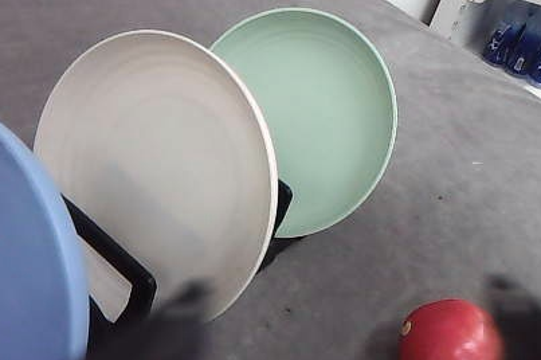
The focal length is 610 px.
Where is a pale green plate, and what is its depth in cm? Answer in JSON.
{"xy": [320, 82], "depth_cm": 55.4}
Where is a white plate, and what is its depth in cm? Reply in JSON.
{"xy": [152, 139], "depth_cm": 44.0}
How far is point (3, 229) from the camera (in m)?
0.315
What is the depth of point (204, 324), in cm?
11.2
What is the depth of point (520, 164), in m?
0.795
